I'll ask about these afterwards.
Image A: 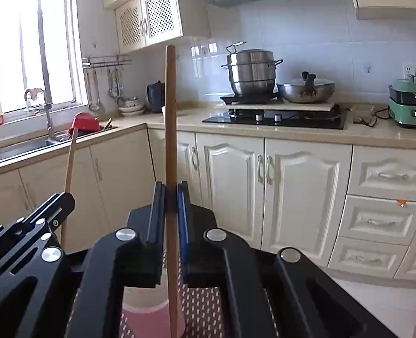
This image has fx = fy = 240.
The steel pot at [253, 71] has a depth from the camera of 4 ft.
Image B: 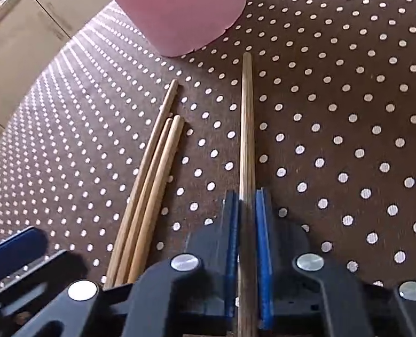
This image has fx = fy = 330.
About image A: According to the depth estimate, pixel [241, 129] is 4 ft from the camera.
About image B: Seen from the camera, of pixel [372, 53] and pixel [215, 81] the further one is pixel [215, 81].
